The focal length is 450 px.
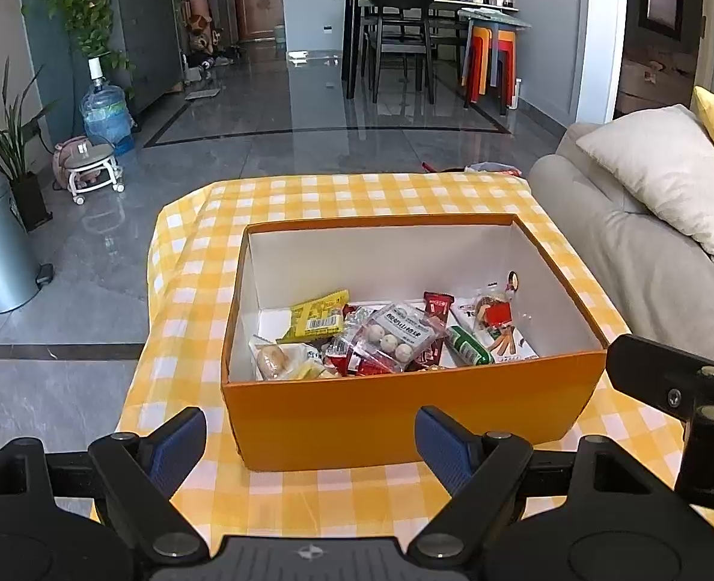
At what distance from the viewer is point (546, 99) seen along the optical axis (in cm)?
243.7

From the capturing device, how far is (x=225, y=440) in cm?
36.6

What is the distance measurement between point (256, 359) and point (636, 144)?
82.5 cm

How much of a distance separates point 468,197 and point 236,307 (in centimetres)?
51.9

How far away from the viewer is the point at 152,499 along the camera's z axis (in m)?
0.066

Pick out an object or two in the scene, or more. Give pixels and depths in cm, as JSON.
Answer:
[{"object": "green tube", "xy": [469, 346], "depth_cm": 42.4}, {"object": "red bar", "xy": [437, 305], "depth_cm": 49.4}, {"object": "carrot-print packet", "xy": [502, 329], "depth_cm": 45.2}, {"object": "yellow-checked worktop", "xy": [368, 194], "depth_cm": 74.4}, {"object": "yellow packet", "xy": [317, 316], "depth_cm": 45.2}, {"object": "box", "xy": [403, 417], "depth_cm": 31.3}]

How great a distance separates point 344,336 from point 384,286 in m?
0.098

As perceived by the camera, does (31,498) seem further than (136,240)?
No

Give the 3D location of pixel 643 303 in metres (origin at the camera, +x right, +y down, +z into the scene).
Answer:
(0.483, 0.016, 0.640)

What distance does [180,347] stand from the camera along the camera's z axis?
1.482 ft

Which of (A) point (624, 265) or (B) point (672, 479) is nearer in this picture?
(B) point (672, 479)

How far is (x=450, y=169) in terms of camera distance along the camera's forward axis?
192.3 centimetres

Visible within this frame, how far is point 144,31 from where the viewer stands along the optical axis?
2.396 metres

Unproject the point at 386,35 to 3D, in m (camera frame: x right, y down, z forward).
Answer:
(0.260, -1.866, 2.922)

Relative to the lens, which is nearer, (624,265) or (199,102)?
(624,265)

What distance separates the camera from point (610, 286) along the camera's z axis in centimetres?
72.9

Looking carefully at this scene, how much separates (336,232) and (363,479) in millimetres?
241

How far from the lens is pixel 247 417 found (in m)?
0.296
